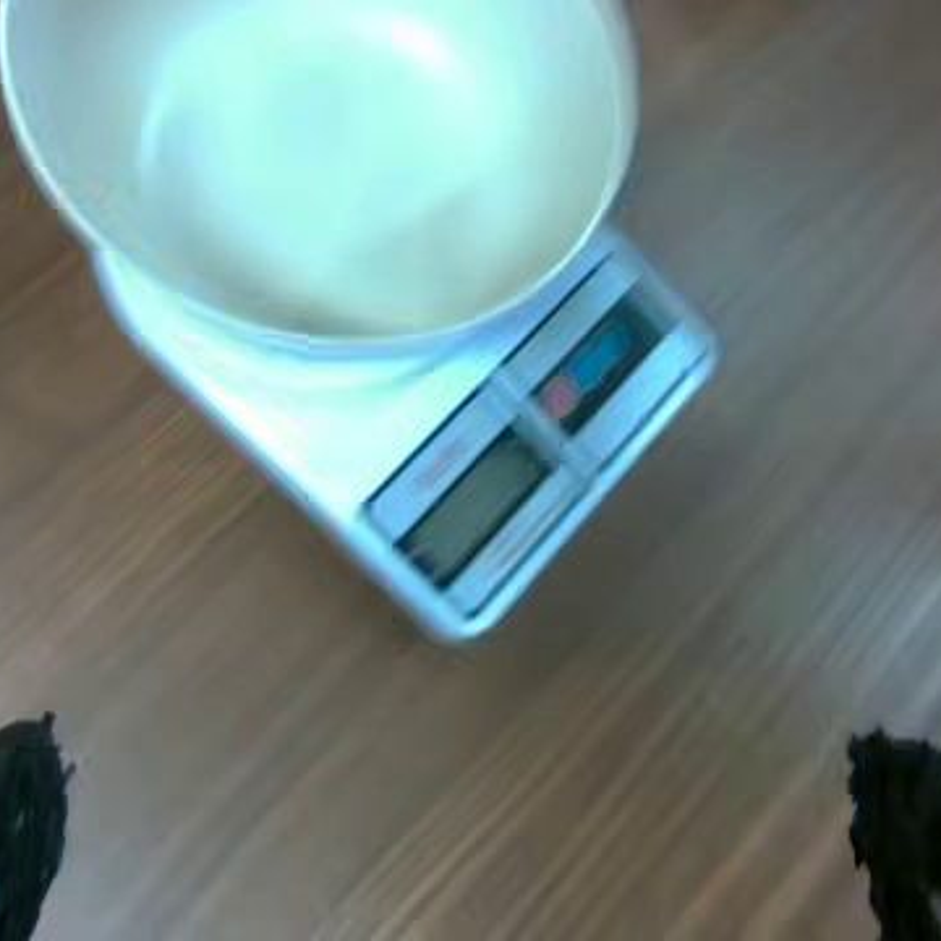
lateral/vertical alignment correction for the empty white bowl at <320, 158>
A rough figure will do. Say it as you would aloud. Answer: left by five centimetres; up by four centimetres
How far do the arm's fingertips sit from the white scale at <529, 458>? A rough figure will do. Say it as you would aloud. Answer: twenty-one centimetres
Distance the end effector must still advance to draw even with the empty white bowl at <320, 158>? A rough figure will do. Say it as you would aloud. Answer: twenty-three centimetres
